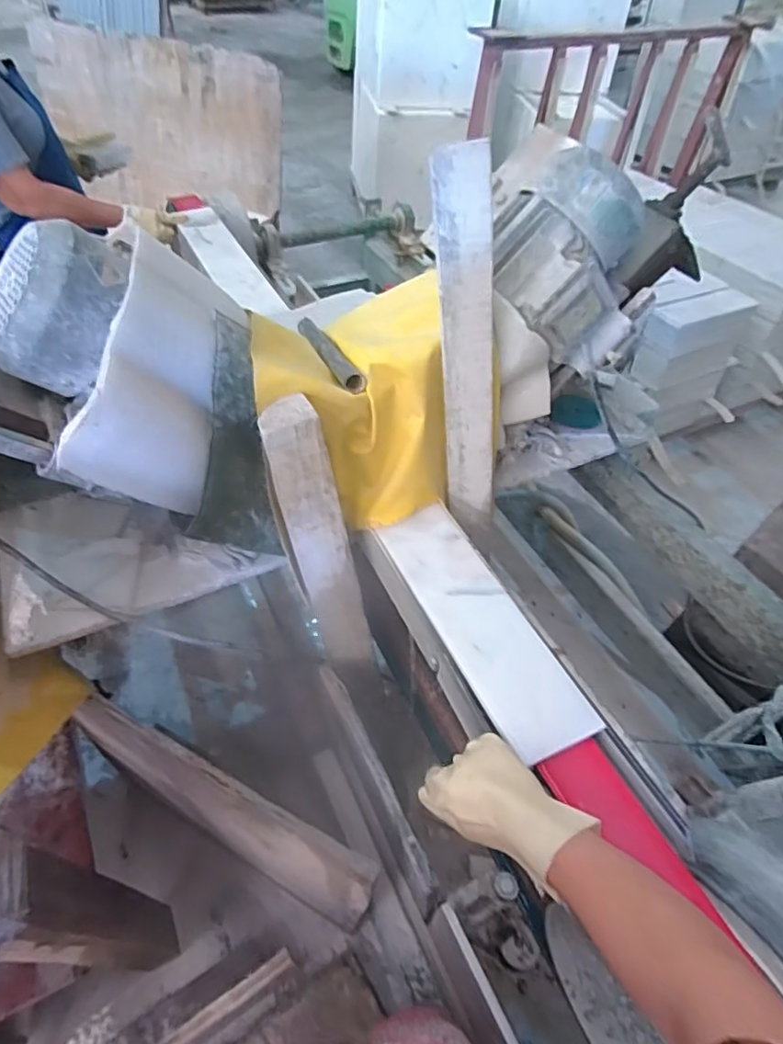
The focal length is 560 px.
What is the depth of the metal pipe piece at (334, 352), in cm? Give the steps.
Edges: (300, 321), (361, 392)
True size ≈ 13.0 cm
Size in the image = sqrt((361 - 300)^2 + (392 - 321)^2) = 94 px
Depth = focal length * true size / size in the image = 560 * 13.0 / 94 = 77.4 cm
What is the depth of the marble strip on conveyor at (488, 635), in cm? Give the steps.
Edges: (400, 522), (566, 749)
True size ≈ 32.5 cm
Size in the image = sqrt((566 - 400)^2 + (749 - 522)^2) = 281 px
Depth = focal length * true size / size in the image = 560 * 32.5 / 281 = 64.8 cm
